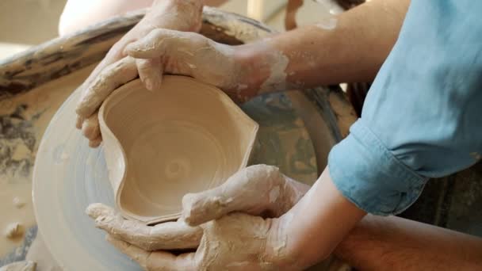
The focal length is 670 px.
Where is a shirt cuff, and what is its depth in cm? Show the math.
Pixel: (372, 173)
Opposite edges: (337, 144), (409, 205)
Apparent span = √((409 - 337)² + (205 - 144)²) = 94 px
Real span ≈ 9.6 cm
Depth = focal length · real span / apparent span = 670 · 9.6 / 94 = 68.4 cm
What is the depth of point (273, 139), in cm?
94.2
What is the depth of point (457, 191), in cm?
97.1
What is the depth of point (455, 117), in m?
0.62
